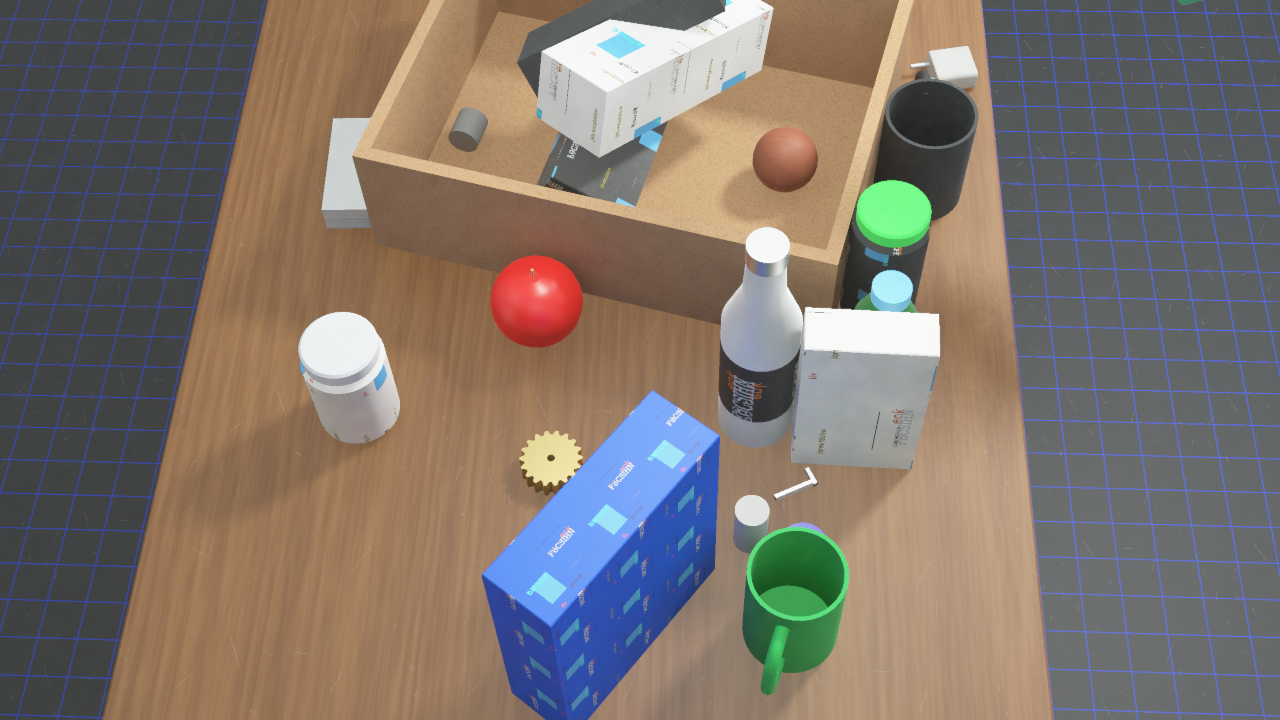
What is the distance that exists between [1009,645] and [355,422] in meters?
0.525

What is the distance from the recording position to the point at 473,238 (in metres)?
1.325

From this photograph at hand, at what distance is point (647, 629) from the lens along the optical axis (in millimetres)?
1143

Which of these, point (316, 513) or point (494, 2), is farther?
point (494, 2)

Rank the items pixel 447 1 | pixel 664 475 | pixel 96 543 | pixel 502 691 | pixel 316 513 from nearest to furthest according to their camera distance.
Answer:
pixel 664 475 → pixel 502 691 → pixel 316 513 → pixel 447 1 → pixel 96 543

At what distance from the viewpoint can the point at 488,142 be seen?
1.432m

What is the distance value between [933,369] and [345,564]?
0.469 meters

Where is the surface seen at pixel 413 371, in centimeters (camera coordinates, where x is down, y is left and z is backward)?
(0.9, 18.7, -130.7)

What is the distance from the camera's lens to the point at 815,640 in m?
1.114

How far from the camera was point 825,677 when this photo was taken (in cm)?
115.8

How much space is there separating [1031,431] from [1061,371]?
10.8cm

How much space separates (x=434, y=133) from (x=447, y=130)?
2.2 centimetres

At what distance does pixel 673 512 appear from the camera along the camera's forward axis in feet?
3.409

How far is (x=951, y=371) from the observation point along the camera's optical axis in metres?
1.295

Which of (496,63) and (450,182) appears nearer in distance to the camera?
(450,182)

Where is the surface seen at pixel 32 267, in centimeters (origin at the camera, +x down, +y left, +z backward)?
(-13.5, 88.7, -231.1)

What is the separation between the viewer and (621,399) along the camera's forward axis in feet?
4.226
